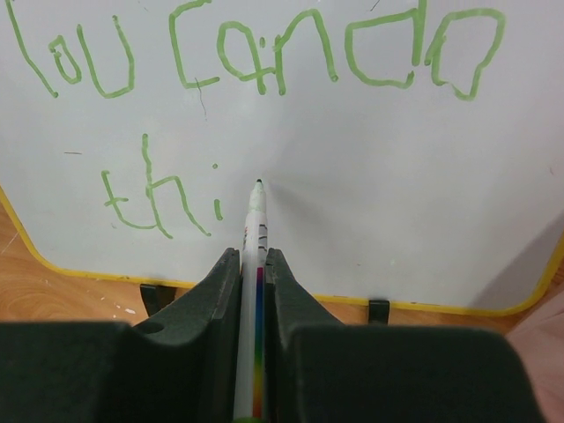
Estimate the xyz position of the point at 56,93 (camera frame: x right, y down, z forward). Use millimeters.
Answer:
(-120, -63, 196)

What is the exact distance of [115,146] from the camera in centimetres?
21.0

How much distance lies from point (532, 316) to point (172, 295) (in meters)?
0.228

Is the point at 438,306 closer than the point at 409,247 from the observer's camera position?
No

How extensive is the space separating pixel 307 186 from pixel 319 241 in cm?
4.0

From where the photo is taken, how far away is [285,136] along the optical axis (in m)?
0.191

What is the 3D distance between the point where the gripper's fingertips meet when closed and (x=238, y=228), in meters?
0.085

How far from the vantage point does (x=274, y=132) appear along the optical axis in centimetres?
19.0

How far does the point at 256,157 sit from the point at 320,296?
0.110 m

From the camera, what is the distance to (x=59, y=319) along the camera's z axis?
30.0 cm

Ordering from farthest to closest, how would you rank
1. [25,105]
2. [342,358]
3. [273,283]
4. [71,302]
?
[71,302]
[25,105]
[273,283]
[342,358]

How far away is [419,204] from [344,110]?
0.219ft

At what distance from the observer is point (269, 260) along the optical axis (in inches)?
5.12

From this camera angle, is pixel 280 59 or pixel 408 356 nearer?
pixel 408 356

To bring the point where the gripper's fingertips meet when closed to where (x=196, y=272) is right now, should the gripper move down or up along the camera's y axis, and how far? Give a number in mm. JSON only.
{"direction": "down", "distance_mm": 24}

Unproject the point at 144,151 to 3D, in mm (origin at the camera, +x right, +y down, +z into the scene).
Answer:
(-77, -34, 209)

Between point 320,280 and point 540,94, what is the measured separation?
153 mm

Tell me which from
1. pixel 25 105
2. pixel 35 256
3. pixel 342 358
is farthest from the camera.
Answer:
pixel 35 256

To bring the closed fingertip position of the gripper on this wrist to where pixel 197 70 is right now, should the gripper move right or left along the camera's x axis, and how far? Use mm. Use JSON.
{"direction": "left", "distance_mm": 30}

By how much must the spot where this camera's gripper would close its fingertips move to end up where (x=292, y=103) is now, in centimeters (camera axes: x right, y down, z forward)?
(1.5, -7.0, 3.1)

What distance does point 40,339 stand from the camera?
33 mm

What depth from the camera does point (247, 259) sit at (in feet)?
0.452

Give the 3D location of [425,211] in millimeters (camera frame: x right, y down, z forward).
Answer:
(77, 0, 205)

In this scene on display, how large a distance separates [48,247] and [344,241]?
21.3cm

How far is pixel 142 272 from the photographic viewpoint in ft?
0.888

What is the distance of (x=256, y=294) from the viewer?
0.119 meters
